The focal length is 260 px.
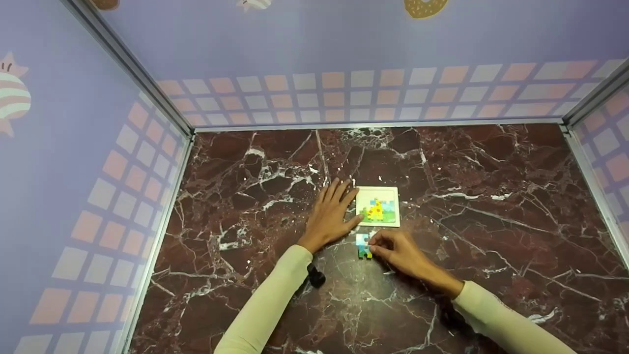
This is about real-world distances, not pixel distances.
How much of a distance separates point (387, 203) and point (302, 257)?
26.7 centimetres

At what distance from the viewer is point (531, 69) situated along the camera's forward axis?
644 mm

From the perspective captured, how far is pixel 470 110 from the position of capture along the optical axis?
774mm

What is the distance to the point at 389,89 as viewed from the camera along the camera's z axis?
0.72 meters

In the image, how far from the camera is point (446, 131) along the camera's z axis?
771 mm

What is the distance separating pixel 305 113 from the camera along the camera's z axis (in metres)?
0.81

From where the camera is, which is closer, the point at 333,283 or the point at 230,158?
the point at 333,283

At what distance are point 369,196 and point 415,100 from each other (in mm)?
319

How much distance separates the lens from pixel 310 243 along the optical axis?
1.974 feet

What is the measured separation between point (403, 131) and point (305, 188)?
1.145 ft

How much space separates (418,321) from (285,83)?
67.0cm

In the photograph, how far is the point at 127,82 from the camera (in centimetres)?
65.3

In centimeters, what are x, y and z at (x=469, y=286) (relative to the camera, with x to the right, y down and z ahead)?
(28.4, 19.4, 47.9)

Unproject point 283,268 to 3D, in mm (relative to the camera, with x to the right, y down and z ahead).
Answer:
(-71, 186, 552)

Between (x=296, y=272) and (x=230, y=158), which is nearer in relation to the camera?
(x=296, y=272)

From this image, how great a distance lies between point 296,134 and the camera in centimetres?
81.2

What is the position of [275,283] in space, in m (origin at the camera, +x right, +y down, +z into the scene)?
(-0.086, 0.209, 0.532)

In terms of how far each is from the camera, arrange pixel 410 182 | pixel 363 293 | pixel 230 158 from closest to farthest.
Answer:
pixel 363 293, pixel 410 182, pixel 230 158

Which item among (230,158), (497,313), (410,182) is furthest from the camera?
(230,158)

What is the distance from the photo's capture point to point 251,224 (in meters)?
0.69

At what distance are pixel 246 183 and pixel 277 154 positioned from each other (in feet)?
0.42

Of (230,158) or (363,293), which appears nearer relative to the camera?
(363,293)

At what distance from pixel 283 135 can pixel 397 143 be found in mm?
353
